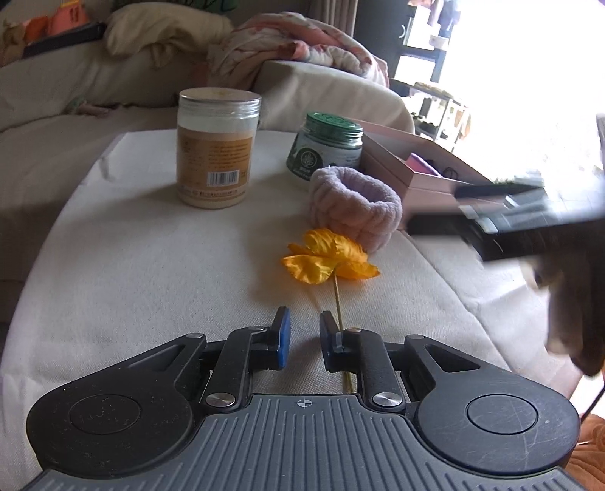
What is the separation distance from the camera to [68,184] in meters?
0.37

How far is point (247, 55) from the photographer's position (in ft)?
1.92

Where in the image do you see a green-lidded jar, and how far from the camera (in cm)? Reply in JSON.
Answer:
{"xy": [328, 147], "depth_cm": 27.5}

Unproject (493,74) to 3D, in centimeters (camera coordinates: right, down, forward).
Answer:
(171.5, -159.0, 174.9)

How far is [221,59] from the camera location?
60.4 centimetres

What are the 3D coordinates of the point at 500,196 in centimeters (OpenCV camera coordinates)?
(16.8, -4.6, 19.6)

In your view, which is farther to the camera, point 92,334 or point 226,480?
point 92,334

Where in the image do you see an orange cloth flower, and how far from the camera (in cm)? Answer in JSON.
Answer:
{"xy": [330, 255], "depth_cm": 19.6}

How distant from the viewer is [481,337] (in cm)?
18.8

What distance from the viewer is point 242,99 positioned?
0.20m

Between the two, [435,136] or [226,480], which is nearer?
[226,480]

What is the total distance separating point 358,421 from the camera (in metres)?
0.05

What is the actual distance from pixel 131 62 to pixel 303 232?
936 millimetres

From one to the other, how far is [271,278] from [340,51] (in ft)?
2.00

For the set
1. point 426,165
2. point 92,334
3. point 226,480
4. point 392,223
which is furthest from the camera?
point 426,165

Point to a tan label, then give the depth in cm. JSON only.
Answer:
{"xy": [217, 164], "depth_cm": 22.1}

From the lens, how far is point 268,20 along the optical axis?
55.1 centimetres

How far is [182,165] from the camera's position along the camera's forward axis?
22.4 cm

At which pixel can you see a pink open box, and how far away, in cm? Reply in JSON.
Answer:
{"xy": [419, 178], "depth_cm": 25.3}

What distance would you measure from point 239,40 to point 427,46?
8.734ft

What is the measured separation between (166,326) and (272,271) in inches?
3.36

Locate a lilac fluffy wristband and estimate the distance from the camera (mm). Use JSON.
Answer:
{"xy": [355, 206], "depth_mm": 214}
